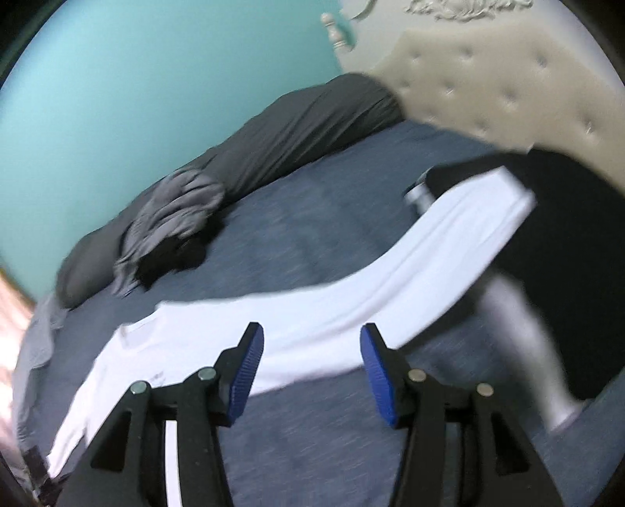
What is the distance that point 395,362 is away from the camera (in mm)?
85

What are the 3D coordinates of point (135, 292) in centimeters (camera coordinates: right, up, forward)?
(-56.1, -7.5, 61.1)

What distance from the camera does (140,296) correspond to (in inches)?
22.86

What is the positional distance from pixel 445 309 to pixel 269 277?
302mm

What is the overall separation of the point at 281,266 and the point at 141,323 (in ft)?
1.282

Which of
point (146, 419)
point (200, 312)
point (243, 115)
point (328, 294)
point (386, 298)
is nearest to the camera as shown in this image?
point (146, 419)

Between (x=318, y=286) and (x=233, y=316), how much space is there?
14.6 cm

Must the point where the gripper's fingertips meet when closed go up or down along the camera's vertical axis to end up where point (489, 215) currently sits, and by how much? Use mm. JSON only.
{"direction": "up", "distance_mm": 87}

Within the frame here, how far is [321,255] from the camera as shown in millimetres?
414

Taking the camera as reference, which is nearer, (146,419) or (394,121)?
(146,419)

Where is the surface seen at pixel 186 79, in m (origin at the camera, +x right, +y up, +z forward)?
(-0.539, 0.814, 0.686)

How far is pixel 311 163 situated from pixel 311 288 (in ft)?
1.643

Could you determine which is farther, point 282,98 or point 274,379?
point 282,98

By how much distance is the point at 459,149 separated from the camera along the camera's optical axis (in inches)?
17.44

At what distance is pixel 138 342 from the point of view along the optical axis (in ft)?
1.383

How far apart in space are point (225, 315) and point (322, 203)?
32.3cm

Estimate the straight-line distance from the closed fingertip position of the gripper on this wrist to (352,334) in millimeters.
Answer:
161

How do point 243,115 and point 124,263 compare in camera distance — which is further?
point 243,115

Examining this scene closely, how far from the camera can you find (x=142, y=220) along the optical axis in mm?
627

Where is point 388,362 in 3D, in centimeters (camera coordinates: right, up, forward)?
(3.0, -3.7, 8.6)

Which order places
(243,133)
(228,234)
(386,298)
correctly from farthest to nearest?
(243,133), (228,234), (386,298)

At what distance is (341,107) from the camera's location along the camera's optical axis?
0.626 metres

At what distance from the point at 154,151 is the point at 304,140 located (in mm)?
733

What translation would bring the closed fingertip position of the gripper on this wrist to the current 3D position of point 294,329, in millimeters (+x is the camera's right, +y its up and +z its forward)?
(-25, -44, 185)

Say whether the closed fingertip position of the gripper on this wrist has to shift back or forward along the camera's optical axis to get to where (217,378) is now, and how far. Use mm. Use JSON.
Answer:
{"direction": "back", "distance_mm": 54}

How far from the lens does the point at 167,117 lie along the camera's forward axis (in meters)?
0.762

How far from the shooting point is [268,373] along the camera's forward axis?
280mm
